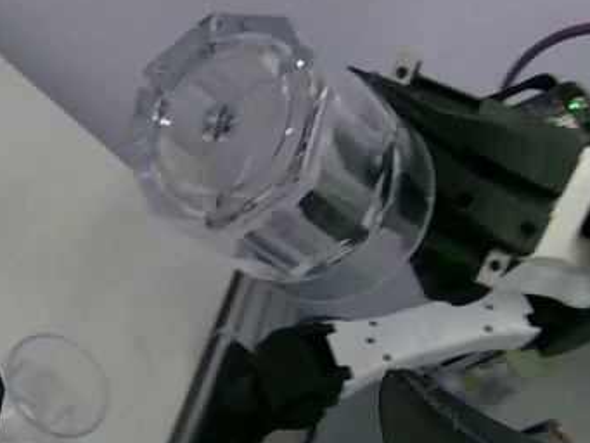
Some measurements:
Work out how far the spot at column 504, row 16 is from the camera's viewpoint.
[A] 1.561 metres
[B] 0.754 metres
[B]
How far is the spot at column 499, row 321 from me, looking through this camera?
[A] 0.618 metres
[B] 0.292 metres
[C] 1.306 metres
[A]
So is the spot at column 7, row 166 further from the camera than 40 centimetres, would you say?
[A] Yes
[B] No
[A]
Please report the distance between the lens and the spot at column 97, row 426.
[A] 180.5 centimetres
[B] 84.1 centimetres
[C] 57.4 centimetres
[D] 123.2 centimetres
[C]
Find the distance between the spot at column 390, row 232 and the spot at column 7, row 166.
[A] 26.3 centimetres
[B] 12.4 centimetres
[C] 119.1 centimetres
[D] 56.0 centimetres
[D]
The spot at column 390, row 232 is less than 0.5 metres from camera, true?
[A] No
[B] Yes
[B]
